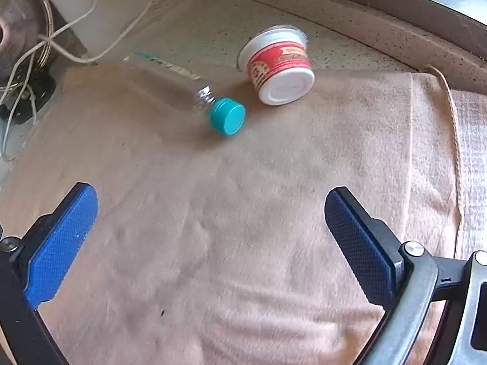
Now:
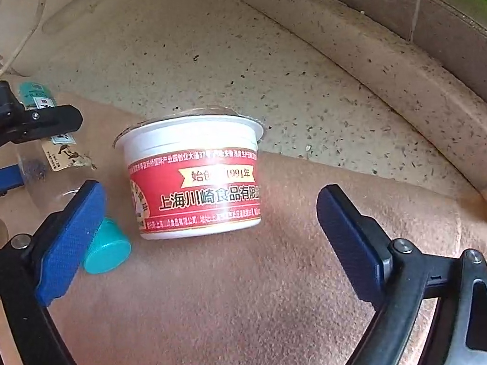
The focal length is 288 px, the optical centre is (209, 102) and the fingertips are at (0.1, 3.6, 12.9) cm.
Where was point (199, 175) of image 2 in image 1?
[289, 50]
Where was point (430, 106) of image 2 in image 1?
[384, 33]
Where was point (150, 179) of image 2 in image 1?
[268, 54]
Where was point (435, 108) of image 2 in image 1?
[386, 33]
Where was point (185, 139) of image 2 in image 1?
[280, 37]
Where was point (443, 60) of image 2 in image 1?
[385, 10]
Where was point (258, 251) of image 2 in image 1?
[314, 105]
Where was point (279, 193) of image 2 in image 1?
[318, 82]
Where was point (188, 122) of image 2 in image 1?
[280, 31]
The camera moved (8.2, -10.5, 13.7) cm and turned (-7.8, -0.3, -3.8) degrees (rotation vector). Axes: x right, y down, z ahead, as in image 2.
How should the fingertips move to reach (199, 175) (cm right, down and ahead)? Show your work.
Match in image 1: (289, 50)
Lens distortion: small
Without the rotation = (289, 50) rotated by (7.8, 0.3, 3.8) degrees = (298, 14)
Disparity in y = 14 − 175 = -161 px
Pixels from centre = 14 − 102 = -88 px
Depth = (focal length × move down − pixels from centre × move ahead) / disparity = (288 × (-10.5) − (-88) × 13.7) / (-161) = (-3024 − (-1205.6)) / (-161) = -1818.4 / (-161) = 11.3 cm
Right of the camera = (x − centre x) × depth / focal length = (199 − 209) × 11.3 / 288 = -0.4 cm
Down from the camera = (y − centre y) × depth / focal length = (175 − 102) × 11.3 / 288 = 2.9 cm
Offset = (right, down, depth) − fingertips = (-0.4, 2.9, 11.3) − (0.1, 3.6, 12.9) = (-0.5, -0.7, -1.6) cm
Between the fingers? maybe
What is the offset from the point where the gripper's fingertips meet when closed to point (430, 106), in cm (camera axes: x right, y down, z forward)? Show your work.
Match in image 1: (384, 33)
Lens distortion: too large to triangulate
Depth by eye ≈ 12.8 cm
Right of the camera ≈ 12.6 cm
Down from the camera ≈ 0.2 cm
Offset = (right, down, depth) − fingertips = (12.6, 0.2, 12.8) − (0.1, 3.6, 12.9) = (12.5, -3.4, -0.1) cm
Between the fingers? no
